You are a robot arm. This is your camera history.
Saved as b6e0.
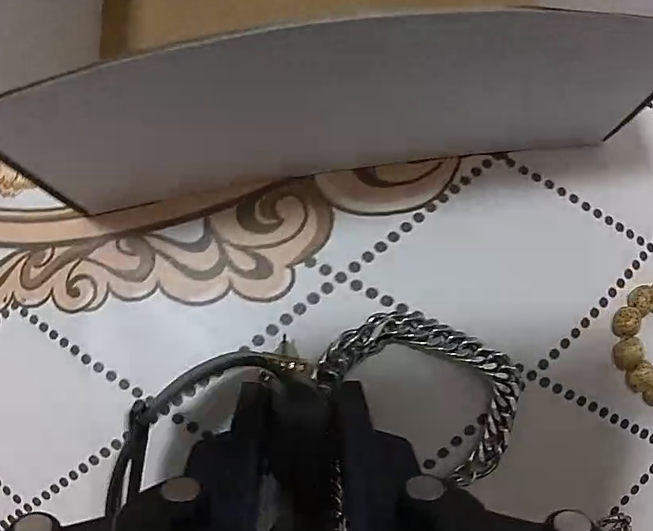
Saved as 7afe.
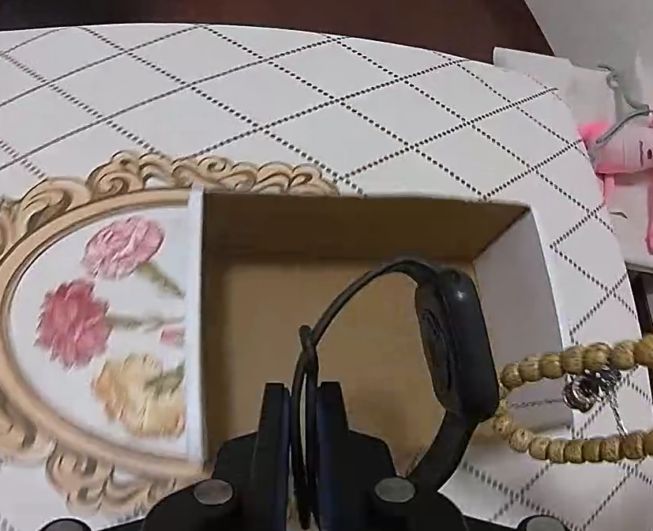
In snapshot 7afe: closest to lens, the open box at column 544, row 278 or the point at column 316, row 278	the open box at column 544, row 278
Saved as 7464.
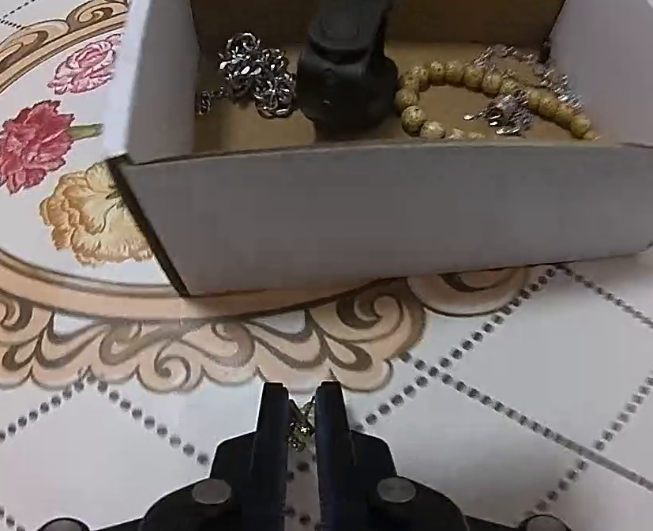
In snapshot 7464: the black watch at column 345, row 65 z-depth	12.3 cm
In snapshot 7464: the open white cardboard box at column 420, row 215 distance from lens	11.7 cm
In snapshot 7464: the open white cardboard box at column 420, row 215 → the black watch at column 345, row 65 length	4.5 cm
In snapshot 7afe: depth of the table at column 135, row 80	29.9 cm
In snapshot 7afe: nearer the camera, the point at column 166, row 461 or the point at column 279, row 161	the point at column 166, row 461
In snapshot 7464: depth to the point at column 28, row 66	18.8 cm
